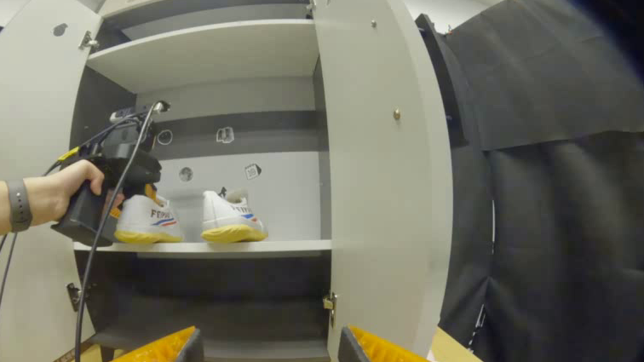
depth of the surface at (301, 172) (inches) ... 26.1
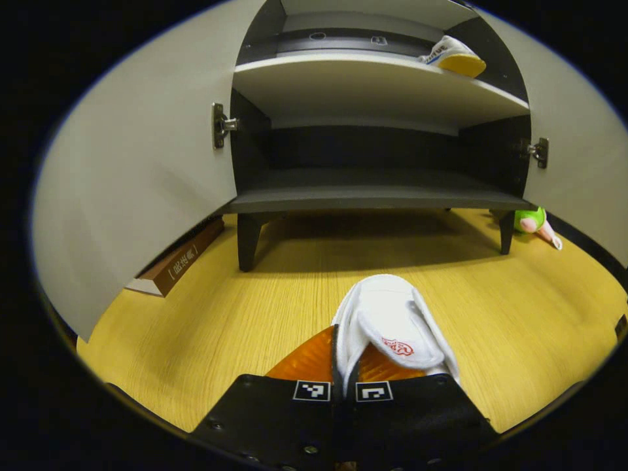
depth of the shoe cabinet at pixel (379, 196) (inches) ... 9.4
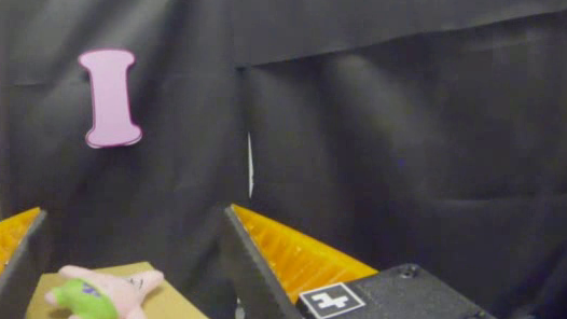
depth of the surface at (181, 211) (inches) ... 42.1
